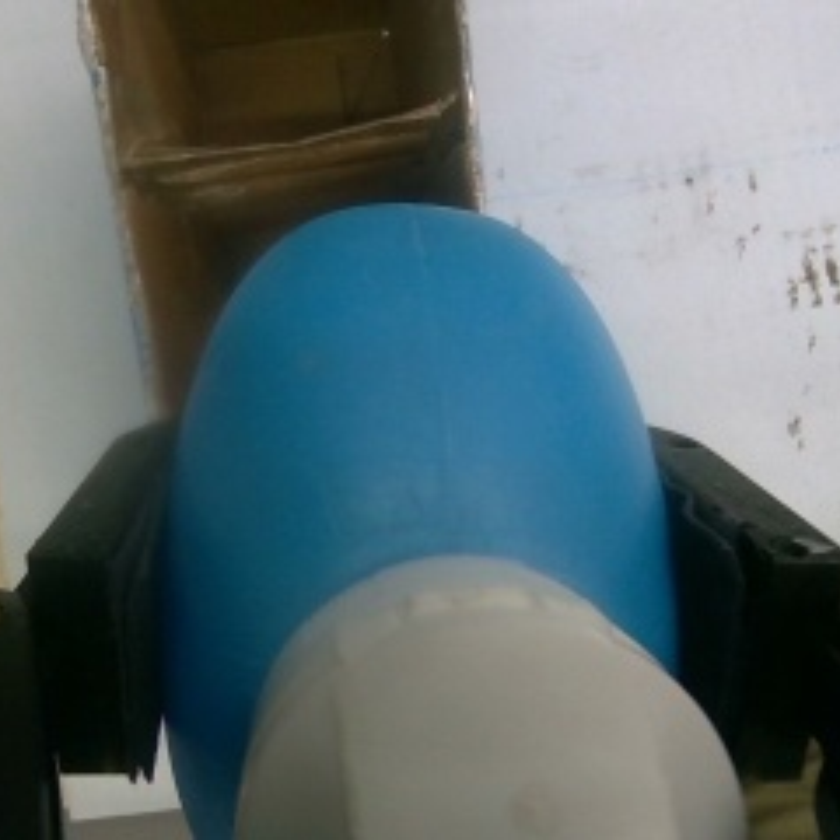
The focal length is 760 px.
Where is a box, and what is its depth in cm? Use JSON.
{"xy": [285, 103], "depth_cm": 36.6}
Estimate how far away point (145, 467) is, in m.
0.092
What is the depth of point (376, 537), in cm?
7.2
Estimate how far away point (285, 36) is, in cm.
35.8
